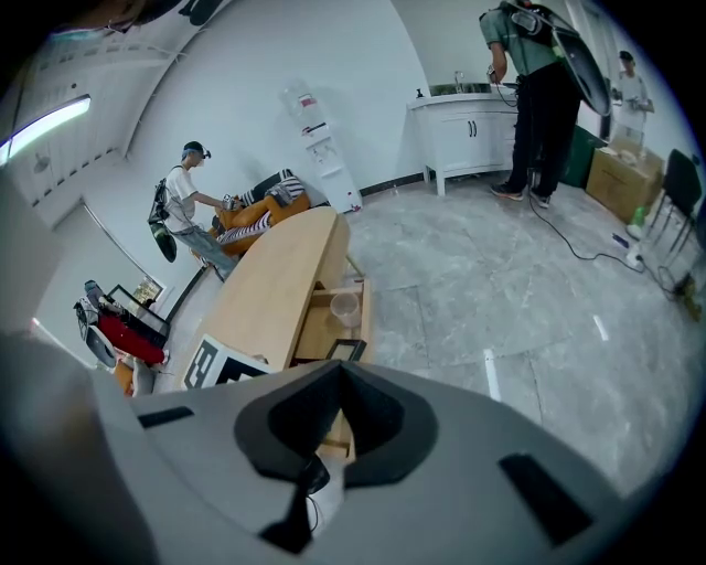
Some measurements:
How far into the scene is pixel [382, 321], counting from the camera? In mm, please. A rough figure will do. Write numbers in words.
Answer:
seven hundred thirty-eight millimetres
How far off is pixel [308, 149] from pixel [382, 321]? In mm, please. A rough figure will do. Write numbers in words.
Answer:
one thousand four hundred thirty-six millimetres
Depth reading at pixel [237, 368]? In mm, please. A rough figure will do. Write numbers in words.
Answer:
one hundred seventeen millimetres
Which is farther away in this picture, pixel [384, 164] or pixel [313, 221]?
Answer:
pixel [384, 164]
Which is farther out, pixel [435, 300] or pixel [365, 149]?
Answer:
pixel [365, 149]
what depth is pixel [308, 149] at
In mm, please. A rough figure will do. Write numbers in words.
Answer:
one thousand one hundred sixty-two millimetres
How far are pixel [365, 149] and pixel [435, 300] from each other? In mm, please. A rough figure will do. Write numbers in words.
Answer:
one thousand five hundred twenty-seven millimetres
